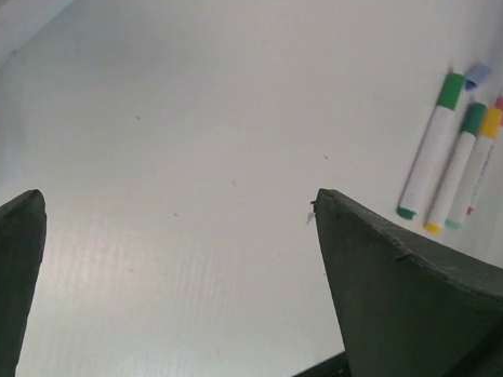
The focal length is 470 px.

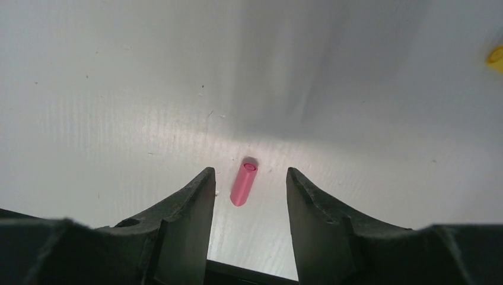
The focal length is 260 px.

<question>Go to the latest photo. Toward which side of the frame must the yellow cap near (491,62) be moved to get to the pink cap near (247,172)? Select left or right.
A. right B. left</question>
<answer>B</answer>
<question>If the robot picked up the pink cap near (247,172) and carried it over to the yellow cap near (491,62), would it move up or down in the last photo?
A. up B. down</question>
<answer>A</answer>
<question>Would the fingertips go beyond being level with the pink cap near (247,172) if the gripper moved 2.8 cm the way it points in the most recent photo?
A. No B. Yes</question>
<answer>B</answer>
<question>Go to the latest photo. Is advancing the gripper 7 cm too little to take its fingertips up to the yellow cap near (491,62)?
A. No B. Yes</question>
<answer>A</answer>
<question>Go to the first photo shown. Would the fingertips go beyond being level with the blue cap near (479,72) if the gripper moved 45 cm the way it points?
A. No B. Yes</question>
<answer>B</answer>
